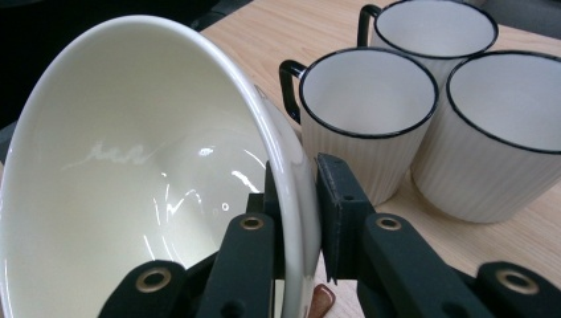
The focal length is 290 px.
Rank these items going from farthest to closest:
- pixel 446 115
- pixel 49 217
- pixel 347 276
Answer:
1. pixel 446 115
2. pixel 49 217
3. pixel 347 276

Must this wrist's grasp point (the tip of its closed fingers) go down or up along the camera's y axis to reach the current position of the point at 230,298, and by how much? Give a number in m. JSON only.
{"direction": "down", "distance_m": 0.017}

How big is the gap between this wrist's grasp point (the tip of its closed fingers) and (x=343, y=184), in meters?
0.032

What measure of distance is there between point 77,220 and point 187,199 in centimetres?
5.8

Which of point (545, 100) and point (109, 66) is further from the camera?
point (545, 100)

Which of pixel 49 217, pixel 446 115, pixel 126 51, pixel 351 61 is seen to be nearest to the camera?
pixel 126 51

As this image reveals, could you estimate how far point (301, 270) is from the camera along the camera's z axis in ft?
0.220

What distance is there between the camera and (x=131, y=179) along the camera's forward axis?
0.166 metres

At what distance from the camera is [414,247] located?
0.060 metres

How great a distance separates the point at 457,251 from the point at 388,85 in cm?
13.2

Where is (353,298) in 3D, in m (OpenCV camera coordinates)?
(0.052, 0.097, 0.199)

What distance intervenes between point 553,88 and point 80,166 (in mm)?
288

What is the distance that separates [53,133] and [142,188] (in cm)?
5.1

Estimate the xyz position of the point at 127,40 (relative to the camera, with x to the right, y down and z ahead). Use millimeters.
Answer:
(-53, -41, 100)

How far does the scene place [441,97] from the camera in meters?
0.182

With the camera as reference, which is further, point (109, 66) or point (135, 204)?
point (135, 204)

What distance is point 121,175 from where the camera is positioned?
164mm

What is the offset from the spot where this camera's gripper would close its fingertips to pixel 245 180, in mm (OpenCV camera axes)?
(-28, 6, 48)

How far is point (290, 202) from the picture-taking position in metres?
0.070

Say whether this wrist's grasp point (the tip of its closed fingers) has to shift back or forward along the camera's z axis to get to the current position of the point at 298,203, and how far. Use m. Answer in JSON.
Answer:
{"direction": "back", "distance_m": 0.041}

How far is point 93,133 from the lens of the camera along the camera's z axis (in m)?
0.148

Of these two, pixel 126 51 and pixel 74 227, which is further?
pixel 74 227

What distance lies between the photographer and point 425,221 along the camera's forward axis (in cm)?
22.5

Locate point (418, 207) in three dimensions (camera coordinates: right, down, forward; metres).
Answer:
(0.113, 0.040, 0.233)

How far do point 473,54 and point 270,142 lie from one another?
0.189 m

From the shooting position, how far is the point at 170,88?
0.431 feet

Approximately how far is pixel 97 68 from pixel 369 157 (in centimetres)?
14.6
